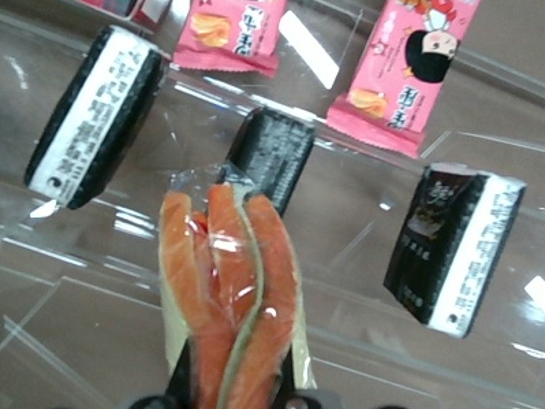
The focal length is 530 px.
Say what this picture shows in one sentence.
It shows a gripper's view of pink and black packaged snacks on a transparent surface, with a plastic-wrapped orange item at the gripper.
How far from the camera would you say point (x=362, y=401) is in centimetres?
39.6 centimeters
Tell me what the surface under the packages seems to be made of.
It seems to be made of clear plastic.
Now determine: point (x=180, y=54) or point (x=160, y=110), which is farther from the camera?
Point (x=160, y=110)
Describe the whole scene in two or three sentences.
Several small packaged items lie spread out on a clear, shiny plastic surface, including pink wrappers with cartoon artwork and black packages with white printed labels. At the bottom, a clear-wrapped item with orange pieces sits in front of the dark gripper.
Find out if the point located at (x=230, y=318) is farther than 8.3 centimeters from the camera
Yes
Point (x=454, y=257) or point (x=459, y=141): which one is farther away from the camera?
Point (x=459, y=141)
